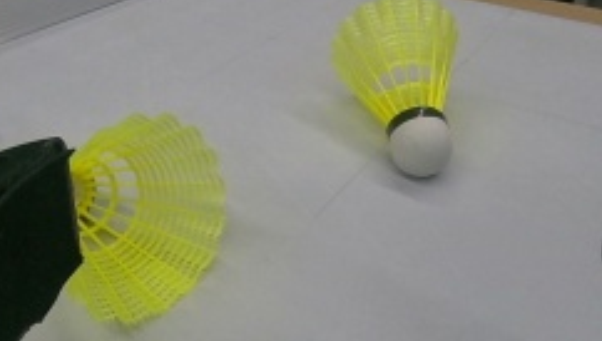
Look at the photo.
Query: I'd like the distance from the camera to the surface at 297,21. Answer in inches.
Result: 15.2 in
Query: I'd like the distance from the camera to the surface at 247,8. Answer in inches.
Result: 16.0 in
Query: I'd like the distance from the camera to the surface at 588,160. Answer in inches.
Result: 10.0 in
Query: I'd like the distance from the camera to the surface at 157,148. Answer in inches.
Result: 7.2 in
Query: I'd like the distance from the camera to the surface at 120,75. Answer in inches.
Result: 12.3 in
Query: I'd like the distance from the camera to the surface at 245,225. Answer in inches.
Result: 8.5 in
